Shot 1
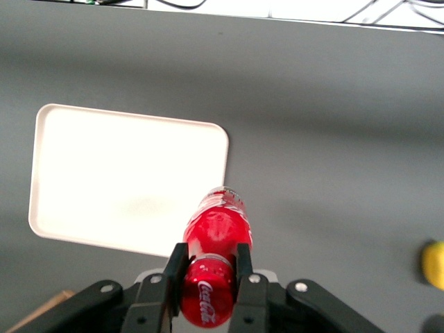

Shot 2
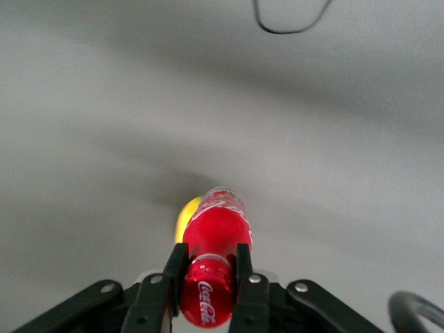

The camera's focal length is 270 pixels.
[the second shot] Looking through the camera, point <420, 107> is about forty centimetres away.
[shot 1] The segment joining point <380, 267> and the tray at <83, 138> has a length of sixty-three centimetres.
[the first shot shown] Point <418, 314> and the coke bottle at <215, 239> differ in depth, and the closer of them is the coke bottle at <215, 239>.
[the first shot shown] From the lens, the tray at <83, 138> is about fifty-two centimetres away.
